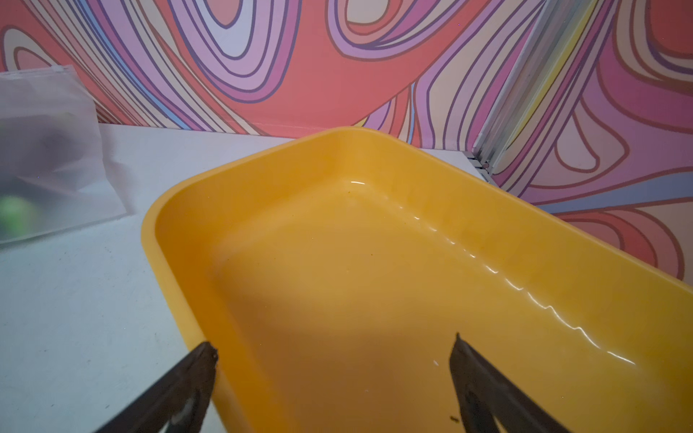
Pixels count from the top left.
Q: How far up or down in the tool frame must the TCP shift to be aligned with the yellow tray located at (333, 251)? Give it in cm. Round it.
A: down 5 cm
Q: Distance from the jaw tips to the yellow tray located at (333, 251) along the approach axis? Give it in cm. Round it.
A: 14 cm
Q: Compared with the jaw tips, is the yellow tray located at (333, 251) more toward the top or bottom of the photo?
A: top
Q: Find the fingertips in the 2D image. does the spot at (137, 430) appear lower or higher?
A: lower
